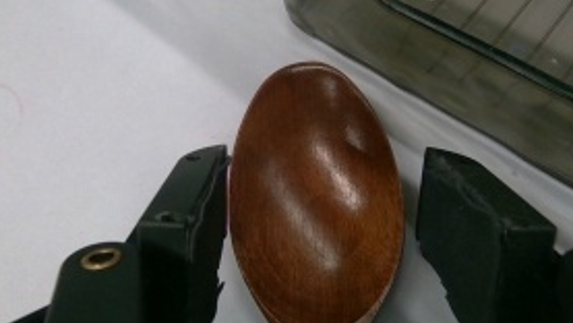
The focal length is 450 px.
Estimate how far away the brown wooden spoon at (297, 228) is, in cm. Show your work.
Physical size ≈ 3.5 cm
Opposite edges: (230, 228), (404, 228)
Apparent size = 404 - 230 = 174 px
Distance = focal length · physical size / apparent size = 450 · 3.5 / 174 = 9.1 cm
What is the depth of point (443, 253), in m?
0.082
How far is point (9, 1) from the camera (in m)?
0.173
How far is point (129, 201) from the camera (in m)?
0.126
